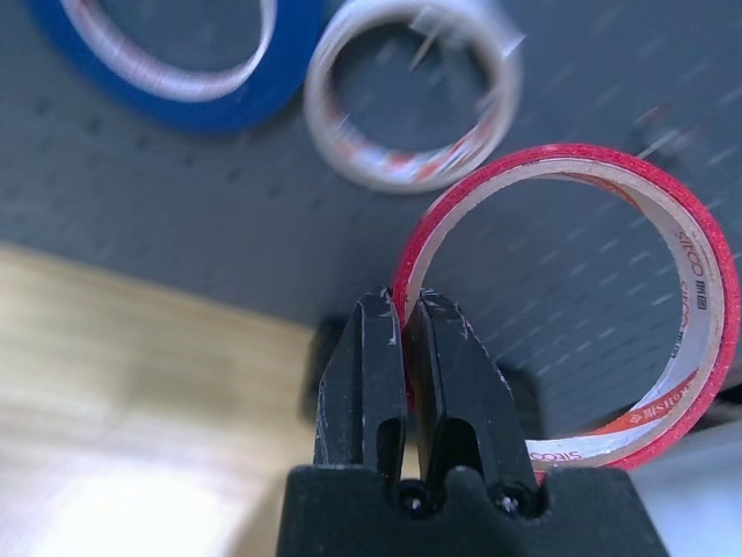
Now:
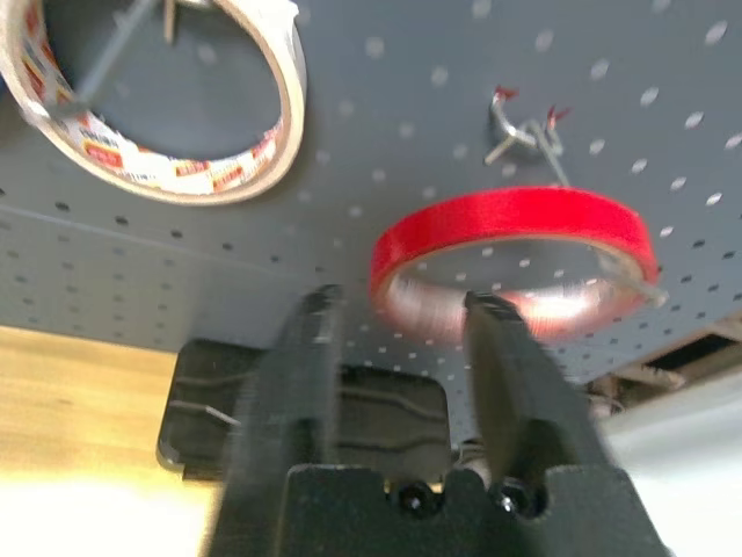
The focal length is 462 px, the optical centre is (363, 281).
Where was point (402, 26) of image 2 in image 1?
[587, 54]
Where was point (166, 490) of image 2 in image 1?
[305, 442]
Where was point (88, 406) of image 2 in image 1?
[242, 365]
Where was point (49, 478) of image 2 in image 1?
[216, 420]
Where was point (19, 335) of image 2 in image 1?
[188, 302]
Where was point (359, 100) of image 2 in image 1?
[538, 111]
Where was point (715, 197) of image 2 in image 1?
out of view
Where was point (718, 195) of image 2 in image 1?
out of view
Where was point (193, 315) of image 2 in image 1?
[337, 292]
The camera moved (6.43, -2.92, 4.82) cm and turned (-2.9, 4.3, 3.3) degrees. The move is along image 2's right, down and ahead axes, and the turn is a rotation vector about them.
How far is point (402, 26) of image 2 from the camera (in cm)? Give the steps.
Match in image 1: (587, 54)
Lens distortion: small
Corrected for the turn = (587, 54) rotated by (2.9, -4.3, -3.3) degrees = (537, 20)
Parallax in x = 537 - 402 = 135 px
Pixels from centre = 537 - 363 = 174 px
Depth = (focal length * move right - pixels from centre * move ahead) / parallax = (462 * 6.43 - 174 * 4.82) / 135 = (2970.66 - 838.68) / 135 = 2131.98 / 135 = 15.8 cm
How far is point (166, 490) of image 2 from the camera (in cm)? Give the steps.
Match in image 1: (305, 442)
Lens distortion: small
Corrected for the turn = (305, 442) rotated by (2.9, -4.3, -3.3) degrees = (279, 422)
Parallax in x = 279 - 166 = 113 px
Pixels from centre = 279 - 363 = -84 px
Depth = (focal length * move right - pixels from centre * move ahead) / parallax = (462 * 6.43 - (-84) * 4.82) / 113 = (2970.66 - (-404.88)) / 113 = 3375.54 / 113 = 29.9 cm
